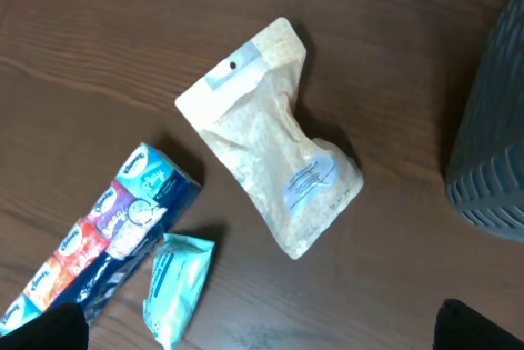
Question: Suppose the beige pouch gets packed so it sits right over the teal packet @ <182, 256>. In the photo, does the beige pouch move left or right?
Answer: left

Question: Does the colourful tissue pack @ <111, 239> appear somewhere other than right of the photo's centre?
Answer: yes

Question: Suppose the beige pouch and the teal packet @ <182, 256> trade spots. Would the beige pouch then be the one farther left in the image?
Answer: yes

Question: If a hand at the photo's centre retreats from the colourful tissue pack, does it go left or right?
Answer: right

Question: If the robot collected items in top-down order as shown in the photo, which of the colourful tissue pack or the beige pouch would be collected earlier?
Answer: the beige pouch

